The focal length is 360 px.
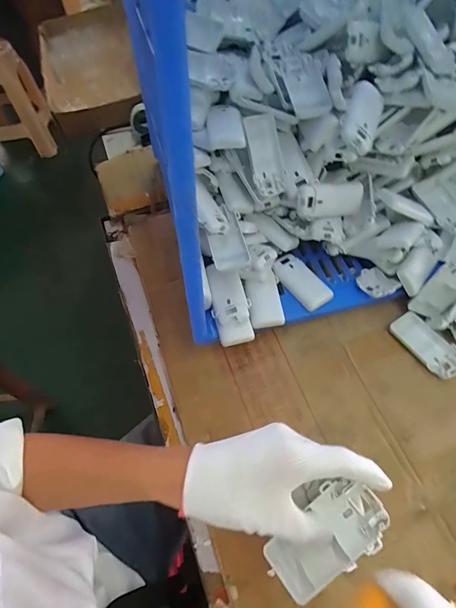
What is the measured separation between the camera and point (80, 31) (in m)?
1.037

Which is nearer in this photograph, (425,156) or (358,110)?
(358,110)

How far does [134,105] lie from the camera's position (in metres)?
0.743

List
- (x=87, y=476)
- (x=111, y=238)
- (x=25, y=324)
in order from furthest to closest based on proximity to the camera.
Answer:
(x=25, y=324) → (x=111, y=238) → (x=87, y=476)

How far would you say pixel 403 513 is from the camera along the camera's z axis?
38.8 centimetres

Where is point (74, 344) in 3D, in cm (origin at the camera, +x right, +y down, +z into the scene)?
(-89.5, 23.7, 210.7)

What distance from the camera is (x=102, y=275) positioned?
193.2 cm

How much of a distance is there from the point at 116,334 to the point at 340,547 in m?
2.043

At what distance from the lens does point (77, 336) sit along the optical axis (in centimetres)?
210.2

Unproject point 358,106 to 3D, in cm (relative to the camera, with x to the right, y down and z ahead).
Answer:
(15.9, -24.1, 44.2)

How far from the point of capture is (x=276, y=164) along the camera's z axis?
1.582 feet

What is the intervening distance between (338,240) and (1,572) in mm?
470

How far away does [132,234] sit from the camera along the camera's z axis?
2.021 ft

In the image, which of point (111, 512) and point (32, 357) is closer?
point (111, 512)

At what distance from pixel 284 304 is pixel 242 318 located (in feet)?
0.232

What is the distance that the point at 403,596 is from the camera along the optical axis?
20.4 cm

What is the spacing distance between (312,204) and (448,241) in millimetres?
214

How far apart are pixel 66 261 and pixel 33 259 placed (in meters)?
0.163

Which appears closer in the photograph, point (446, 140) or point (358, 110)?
point (358, 110)

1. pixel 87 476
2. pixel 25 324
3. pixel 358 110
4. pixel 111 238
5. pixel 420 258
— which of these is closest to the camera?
pixel 87 476

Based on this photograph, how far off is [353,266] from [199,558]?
0.414 meters

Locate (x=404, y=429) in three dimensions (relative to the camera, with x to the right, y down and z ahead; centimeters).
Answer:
(21.2, 15.1, 43.4)

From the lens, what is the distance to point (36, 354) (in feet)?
6.797
